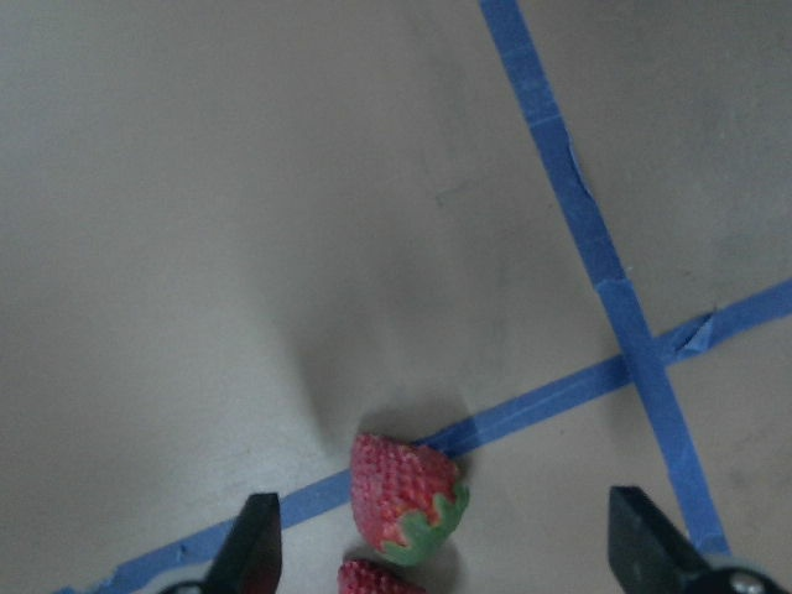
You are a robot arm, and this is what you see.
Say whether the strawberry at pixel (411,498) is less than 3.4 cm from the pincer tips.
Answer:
Yep.
